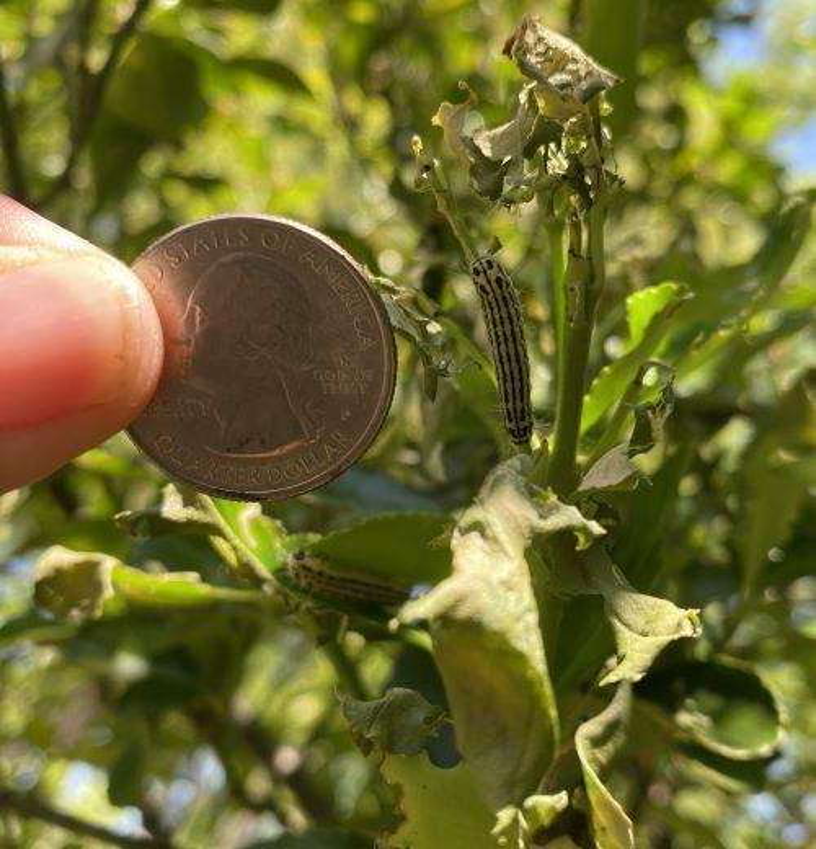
[INFO] the coin @ <263, 356> camera distance (centimetres): 18
[INFO] depth of the leaf stem @ <570, 364> (centimetres): 17
[INFO] the point at <20, 454>/the point at <387, 495> closer to camera: point at <20, 454>
[INFO] the point at <565, 585> ↔ the leaf stem @ <570, 364> distance (centimetres): 2
[INFO] line length the coin @ <263, 356> to the point at <387, 495> (centimetres): 4
[INFO] true distance the point at <718, 722> to the point at <20, 454> (centimetres): 8
